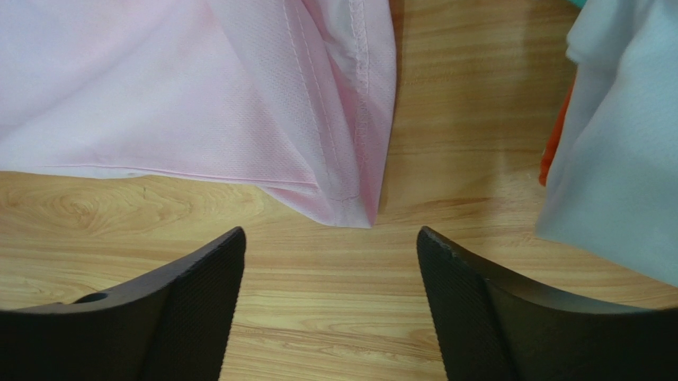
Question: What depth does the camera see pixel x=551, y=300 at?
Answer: 67 mm

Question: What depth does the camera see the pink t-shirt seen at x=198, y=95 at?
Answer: 204 mm

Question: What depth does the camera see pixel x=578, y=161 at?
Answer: 94 mm

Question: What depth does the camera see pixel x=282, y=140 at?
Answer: 197 mm

